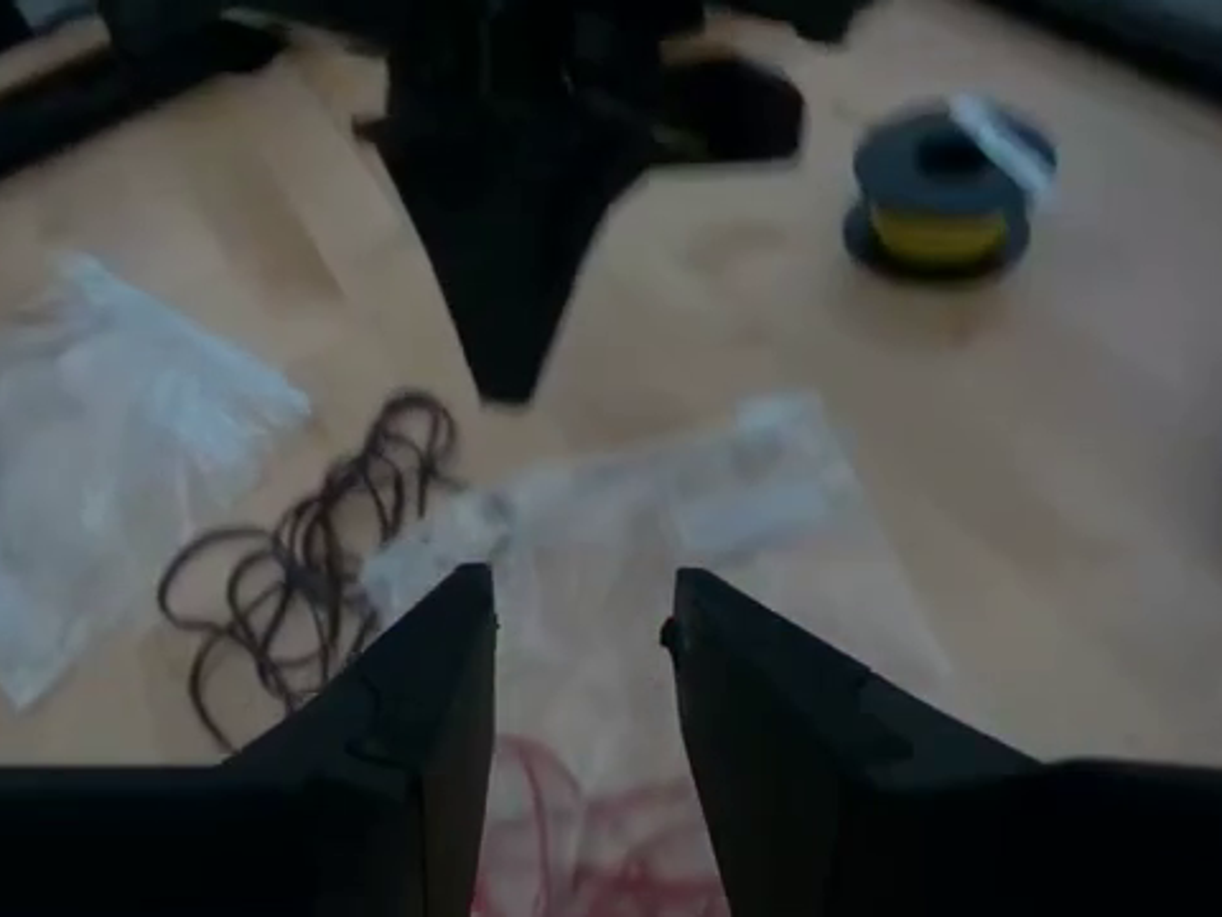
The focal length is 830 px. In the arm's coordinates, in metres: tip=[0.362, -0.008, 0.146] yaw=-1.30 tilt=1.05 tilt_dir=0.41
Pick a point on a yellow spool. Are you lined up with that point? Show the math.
Yellow spool: at (938, 189)
Going straight down, the gripper lands at: (658, 865)
Gap right in the picture ≈ 0.127 m
Gap up in the picture ≈ 0.209 m
Picture right, in the arm's axes = (cos(yaw), sin(yaw)) = (cos(-1.30), sin(-1.30)) = (0.267, -0.964)
Picture up, in the arm's axes = (-sin(yaw), cos(yaw)) = (0.964, 0.267)
Move = gap right · picture right + gap up · picture up = 0.127 · (0.267, -0.964) + 0.209 · (0.964, 0.267) = (0.235, -0.067) m
New position = tip + move = (0.362, -0.008) + (0.235, -0.067) = (0.597, -0.075) m
Length of the move = √(0.235² + (-0.067)²) = 0.244 m
Lined up (within 0.02 m)? 0.244 ≥ 0.02, so no
